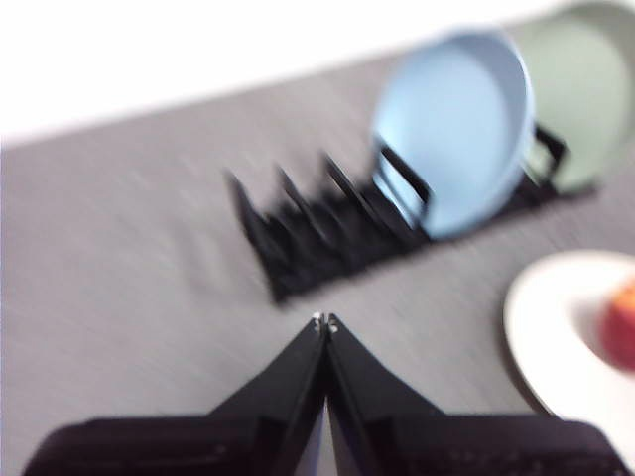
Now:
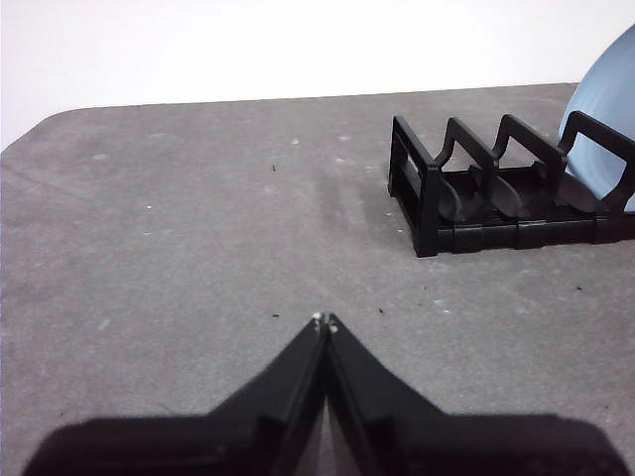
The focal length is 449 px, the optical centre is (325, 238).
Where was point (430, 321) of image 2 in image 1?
hidden
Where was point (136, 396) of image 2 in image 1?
out of view
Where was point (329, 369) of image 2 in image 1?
on the gripper
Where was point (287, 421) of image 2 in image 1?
on the gripper
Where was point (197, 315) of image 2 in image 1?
hidden
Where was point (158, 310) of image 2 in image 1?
hidden
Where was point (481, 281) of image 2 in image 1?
hidden
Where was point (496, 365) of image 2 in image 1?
hidden
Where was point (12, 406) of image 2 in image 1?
out of view
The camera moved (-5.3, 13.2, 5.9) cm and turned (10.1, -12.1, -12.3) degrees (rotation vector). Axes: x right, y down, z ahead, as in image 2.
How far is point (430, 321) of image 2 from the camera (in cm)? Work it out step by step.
Same point in image 1: hidden, so can't triangulate
Estimated depth ~ 30.0 cm
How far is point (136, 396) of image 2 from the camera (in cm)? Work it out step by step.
Same point in image 1: out of view, so can't triangulate
Estimated depth ~ 25.4 cm
